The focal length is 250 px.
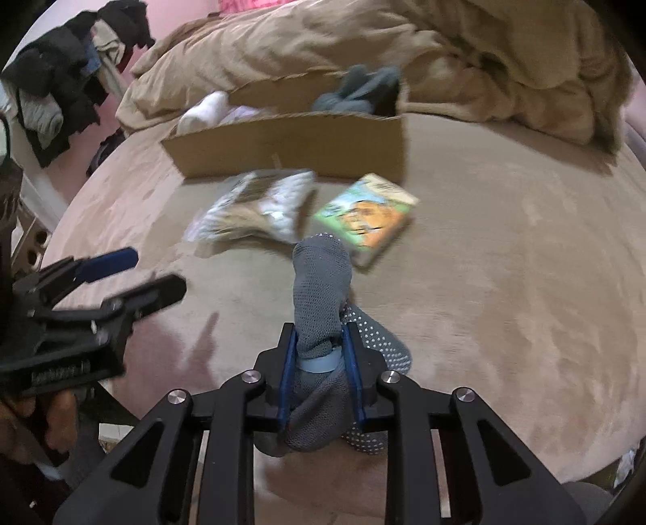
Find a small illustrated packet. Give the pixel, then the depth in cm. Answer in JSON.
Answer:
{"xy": [365, 214], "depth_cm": 15.9}

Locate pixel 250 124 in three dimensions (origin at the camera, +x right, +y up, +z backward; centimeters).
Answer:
(-5.7, 11.7, -17.9)

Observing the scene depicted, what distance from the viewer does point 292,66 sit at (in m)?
0.285

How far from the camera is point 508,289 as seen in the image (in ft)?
0.463

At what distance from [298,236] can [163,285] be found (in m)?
0.104

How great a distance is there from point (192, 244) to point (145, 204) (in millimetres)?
140

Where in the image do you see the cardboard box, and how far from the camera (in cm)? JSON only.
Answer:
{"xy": [291, 141], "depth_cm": 19.0}

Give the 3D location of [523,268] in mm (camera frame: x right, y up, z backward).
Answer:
(159, -3, -146)

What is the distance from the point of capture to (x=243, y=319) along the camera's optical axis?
6.44 inches

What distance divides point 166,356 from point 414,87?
42.5cm

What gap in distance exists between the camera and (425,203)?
19.2 cm

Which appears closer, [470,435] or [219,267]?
[470,435]

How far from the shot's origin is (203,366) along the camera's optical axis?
0.499ft

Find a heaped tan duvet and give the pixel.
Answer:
[363,45]

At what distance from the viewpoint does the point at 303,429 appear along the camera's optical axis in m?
0.092

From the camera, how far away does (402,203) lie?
0.164 m

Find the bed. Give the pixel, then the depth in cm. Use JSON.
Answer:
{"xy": [505, 283], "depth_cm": 14.4}

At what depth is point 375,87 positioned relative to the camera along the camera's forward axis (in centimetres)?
19.7

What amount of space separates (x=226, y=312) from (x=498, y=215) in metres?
0.236

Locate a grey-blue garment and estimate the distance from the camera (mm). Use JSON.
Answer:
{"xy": [359, 91], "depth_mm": 209}

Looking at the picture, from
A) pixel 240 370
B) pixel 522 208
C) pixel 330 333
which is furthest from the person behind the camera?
pixel 522 208

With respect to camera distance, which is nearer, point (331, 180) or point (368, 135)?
point (368, 135)
